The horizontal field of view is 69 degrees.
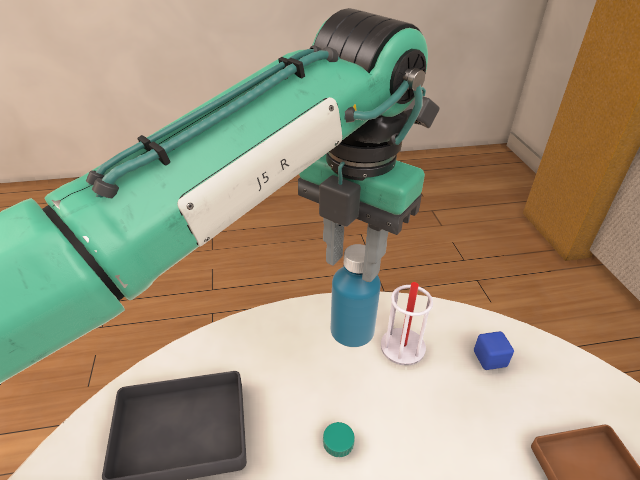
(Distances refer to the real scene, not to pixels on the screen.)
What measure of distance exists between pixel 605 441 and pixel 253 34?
2.204 metres

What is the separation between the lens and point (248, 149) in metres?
0.285

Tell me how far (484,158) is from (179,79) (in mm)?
1788

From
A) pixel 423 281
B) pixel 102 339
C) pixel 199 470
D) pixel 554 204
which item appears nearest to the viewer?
pixel 199 470

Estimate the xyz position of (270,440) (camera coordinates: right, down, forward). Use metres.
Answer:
(-0.071, 0.287, 0.666)

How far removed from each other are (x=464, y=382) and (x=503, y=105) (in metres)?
2.447

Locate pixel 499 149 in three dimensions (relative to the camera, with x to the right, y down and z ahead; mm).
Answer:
(1116, -563, 2892)

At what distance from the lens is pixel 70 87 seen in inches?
90.03

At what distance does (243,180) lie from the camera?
0.285 metres

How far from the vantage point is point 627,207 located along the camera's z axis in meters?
1.825

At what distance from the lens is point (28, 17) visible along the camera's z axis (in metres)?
2.074

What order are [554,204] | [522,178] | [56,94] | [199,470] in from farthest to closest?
1. [522,178]
2. [56,94]
3. [554,204]
4. [199,470]

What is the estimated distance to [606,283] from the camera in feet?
6.443

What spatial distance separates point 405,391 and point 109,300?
0.575m

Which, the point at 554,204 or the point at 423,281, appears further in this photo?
the point at 554,204

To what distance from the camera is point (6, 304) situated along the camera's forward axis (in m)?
0.227

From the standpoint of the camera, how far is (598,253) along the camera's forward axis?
78.87 inches

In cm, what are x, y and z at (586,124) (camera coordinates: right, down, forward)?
(106.4, -46.1, 185.8)

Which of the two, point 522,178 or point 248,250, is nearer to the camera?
point 248,250

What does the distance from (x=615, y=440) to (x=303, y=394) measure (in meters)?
0.449

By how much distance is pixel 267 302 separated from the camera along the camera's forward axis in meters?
1.857

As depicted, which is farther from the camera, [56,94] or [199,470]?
[56,94]

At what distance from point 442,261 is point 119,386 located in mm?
1589
